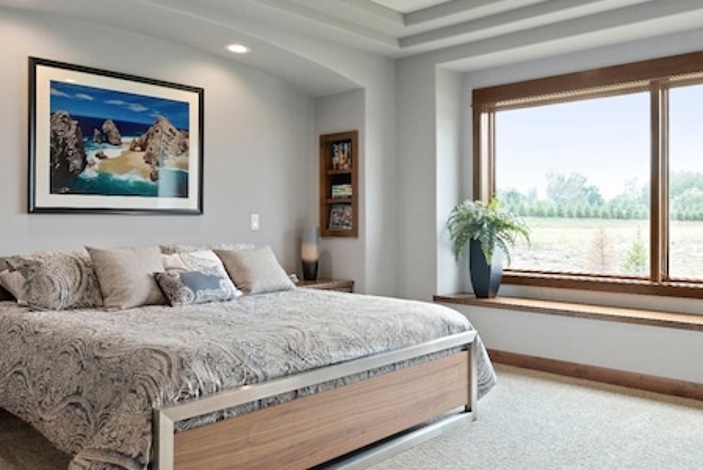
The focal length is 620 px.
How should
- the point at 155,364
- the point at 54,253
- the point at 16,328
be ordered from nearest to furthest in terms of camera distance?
the point at 155,364 < the point at 16,328 < the point at 54,253

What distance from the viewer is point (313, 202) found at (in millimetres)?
5809

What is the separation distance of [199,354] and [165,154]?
2.58m

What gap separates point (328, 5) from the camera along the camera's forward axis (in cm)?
447

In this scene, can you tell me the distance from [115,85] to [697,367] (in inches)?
173

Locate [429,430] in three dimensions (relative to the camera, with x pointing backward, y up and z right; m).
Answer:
(-3.35, -1.05, 0.42)

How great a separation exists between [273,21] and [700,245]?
11.6ft

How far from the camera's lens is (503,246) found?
17.2 feet

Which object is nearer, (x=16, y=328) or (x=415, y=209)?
(x=16, y=328)

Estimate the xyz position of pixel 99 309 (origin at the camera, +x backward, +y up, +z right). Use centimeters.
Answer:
(-356, -43, -145)

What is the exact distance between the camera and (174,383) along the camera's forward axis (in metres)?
2.26

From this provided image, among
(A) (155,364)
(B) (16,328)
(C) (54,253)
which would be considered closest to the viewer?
(A) (155,364)

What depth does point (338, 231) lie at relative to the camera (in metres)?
5.66

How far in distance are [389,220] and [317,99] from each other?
134 centimetres

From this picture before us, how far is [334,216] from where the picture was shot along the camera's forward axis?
227 inches

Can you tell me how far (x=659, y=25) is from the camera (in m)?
4.31

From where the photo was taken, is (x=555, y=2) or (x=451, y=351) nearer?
(x=451, y=351)

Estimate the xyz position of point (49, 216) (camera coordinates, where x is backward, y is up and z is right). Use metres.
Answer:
(-4.07, 0.12, -1.99)

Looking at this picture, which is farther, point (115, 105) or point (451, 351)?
point (115, 105)

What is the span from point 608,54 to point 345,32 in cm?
207

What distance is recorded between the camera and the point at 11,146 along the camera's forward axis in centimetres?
389

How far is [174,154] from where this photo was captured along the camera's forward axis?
4.67m

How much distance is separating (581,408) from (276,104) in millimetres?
3477
